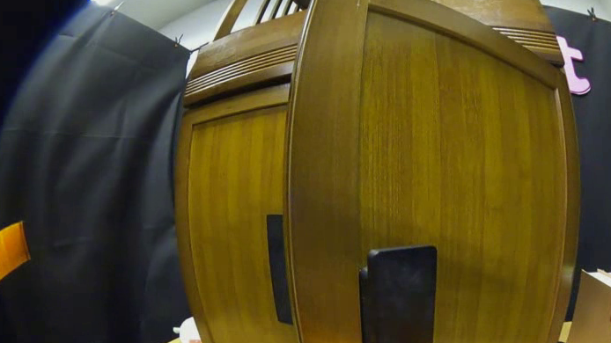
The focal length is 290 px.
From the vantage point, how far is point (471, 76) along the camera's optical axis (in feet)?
0.572

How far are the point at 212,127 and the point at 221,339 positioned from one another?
36.8cm

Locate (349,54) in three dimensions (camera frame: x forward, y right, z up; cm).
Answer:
(15.2, 1.9, 7.9)

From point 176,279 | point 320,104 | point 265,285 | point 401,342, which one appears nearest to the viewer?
point 401,342

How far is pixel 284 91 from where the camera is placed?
0.336 metres

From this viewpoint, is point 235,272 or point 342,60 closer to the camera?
point 342,60

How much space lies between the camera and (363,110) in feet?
0.503

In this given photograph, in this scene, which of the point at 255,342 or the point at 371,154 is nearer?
the point at 371,154

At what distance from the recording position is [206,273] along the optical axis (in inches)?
15.25

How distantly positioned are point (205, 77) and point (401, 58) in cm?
34.9

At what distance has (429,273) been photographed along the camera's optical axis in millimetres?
106

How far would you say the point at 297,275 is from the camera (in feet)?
0.436

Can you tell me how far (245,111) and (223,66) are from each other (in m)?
0.113

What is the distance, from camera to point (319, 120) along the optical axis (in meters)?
0.145

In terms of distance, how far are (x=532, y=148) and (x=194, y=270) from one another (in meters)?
0.471

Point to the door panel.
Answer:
(441,189)

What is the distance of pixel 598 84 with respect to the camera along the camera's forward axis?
0.485 meters

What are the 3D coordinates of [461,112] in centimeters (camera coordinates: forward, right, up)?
(16.9, 10.2, 5.1)
